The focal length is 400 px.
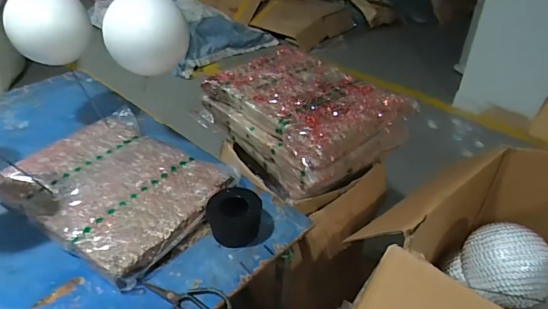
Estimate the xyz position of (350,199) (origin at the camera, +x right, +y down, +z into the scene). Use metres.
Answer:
(0.215, 0.128, 1.115)

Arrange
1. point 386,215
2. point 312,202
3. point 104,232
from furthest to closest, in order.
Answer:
point 386,215, point 312,202, point 104,232

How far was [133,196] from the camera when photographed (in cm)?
90.9

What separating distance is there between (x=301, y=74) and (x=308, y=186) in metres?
0.430

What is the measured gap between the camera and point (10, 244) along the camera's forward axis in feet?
2.921

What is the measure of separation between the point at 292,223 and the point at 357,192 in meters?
0.283

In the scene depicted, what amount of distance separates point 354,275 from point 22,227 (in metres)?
1.046

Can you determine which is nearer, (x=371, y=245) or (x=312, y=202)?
(x=312, y=202)

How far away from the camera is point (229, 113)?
1.224m

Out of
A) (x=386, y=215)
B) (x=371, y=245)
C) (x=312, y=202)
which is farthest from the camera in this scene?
(x=371, y=245)

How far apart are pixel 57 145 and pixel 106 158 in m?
0.191

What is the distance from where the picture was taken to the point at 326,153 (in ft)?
3.154

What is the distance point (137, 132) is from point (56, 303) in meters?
0.555

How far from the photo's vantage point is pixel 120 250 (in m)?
0.776

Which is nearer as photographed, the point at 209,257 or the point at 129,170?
the point at 209,257

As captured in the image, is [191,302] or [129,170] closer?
[191,302]

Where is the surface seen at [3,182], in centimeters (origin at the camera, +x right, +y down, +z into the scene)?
(-67.9, 7.0, 99.4)

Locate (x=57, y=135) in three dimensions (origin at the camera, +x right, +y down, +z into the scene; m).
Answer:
(-0.690, -0.061, 1.261)

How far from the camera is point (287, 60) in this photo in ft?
4.422

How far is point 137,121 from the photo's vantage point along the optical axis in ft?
4.039

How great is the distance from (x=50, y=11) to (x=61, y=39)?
74 mm

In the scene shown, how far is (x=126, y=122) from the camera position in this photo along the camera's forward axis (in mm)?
1214

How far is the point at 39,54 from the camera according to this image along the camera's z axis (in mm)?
1071
